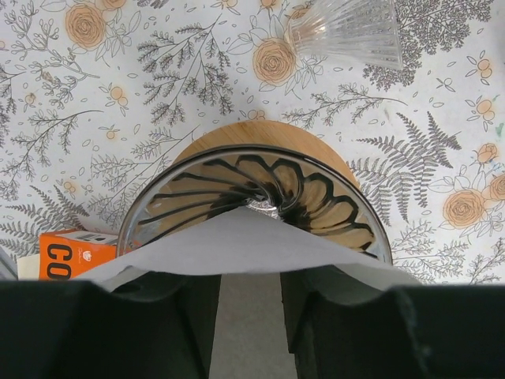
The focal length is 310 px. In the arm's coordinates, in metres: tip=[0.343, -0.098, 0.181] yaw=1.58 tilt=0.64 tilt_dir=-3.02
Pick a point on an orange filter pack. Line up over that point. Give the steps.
Orange filter pack: at (71, 253)
Spot straight below the gripper: (264, 173)
Error right in the image ≈ -0.184 m
Error up in the image ≈ -0.075 m
Image right, in the arm's axes = (cos(yaw), sin(yaw)) = (cos(1.58), sin(1.58)) = (-0.009, 1.000)
Image up, in the arm's axes = (-sin(yaw), cos(yaw)) = (-1.000, -0.009)
Move = error right × image right + error up × image up = -0.184 × (-0.009, 1.000) + (-0.075) × (-1.000, -0.009) = (0.077, -0.183) m
Goal = tip + move = (0.343, -0.098) + (0.077, -0.183) = (0.420, -0.281) m
Length of the move = √(0.077² + (-0.183)²) = 0.199 m
Lined up before the move (within 0.02 m)? 0.199 ≥ 0.02, so no
